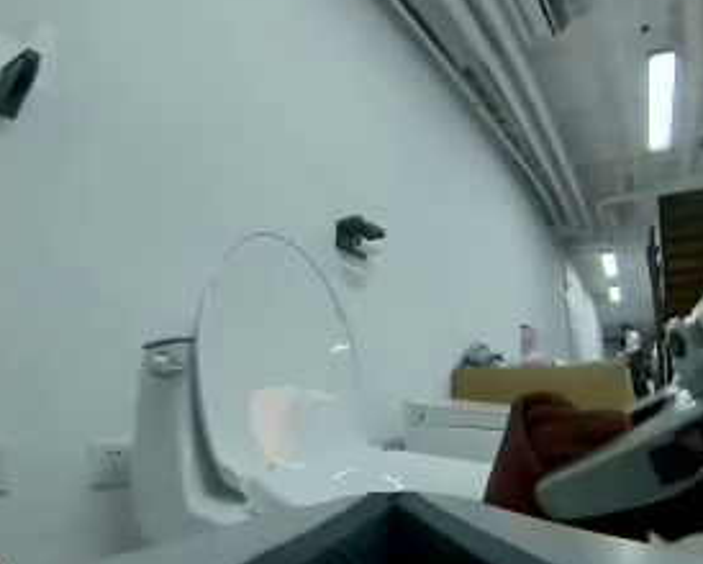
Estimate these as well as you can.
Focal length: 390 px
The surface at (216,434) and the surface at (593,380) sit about 149 cm from each other.
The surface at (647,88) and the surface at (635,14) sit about 56 cm from each other.
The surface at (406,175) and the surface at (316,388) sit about 132 cm from each other.
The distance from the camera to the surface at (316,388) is 68 cm.
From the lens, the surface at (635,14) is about 192 cm away.
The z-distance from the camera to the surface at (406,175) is 177 cm.
